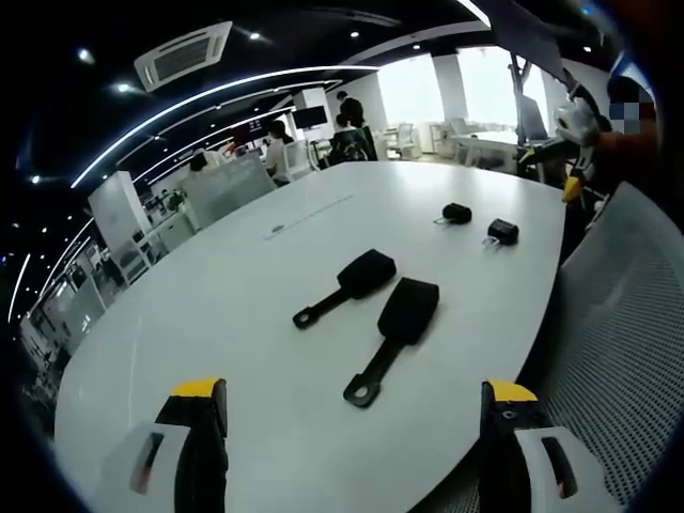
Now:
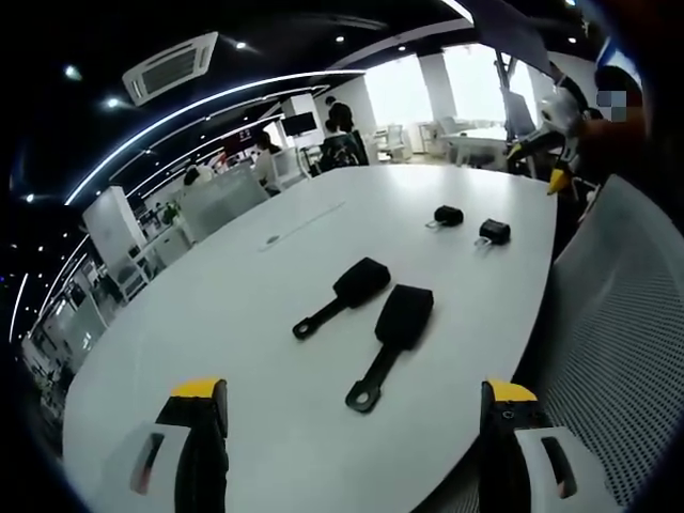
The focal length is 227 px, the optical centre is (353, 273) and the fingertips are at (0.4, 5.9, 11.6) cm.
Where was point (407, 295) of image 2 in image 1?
[413, 289]
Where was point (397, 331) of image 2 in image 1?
[400, 325]
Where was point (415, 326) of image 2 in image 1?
[419, 320]
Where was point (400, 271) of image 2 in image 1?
[406, 265]
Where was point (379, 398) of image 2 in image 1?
[379, 392]
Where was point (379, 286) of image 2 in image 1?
[385, 279]
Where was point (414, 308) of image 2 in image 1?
[419, 302]
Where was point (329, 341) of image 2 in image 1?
[330, 332]
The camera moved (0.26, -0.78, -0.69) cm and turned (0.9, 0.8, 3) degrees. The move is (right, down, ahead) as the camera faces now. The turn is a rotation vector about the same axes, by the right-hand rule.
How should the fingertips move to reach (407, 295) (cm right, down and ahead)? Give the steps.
Match in image 1: (413, 289)
Lens distortion: small
With the camera's turn undone = (413, 289) rotated by (-0.9, -0.8, -3) degrees = (411, 289)
Shift in y = 289 - 295 = -6 px, too small to triangulate
Estimated depth ≈ 26.0 cm
Right of the camera ≈ 6.4 cm
Down from the camera ≈ 2.6 cm
From the fingertips = (right, down, depth) - fingertips = (6.4, 2.6, 26.0) - (0.4, 5.9, 11.6) = (6.0, -3.3, 14.4) cm
Between the fingers? no
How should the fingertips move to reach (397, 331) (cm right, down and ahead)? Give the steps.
Match in image 1: (400, 325)
Lens distortion: small
With the camera's turn undone = (400, 325) rotated by (-0.9, -0.8, -3) degrees = (400, 326)
Shift in y = 326 - 331 = -5 px, too small to triangulate
Estimated depth ≈ 23.5 cm
Right of the camera ≈ 4.7 cm
Down from the camera ≈ 6.3 cm
From the fingertips = (right, down, depth) - fingertips = (4.7, 6.3, 23.5) - (0.4, 5.9, 11.6) = (4.3, 0.4, 11.9) cm
Between the fingers? no
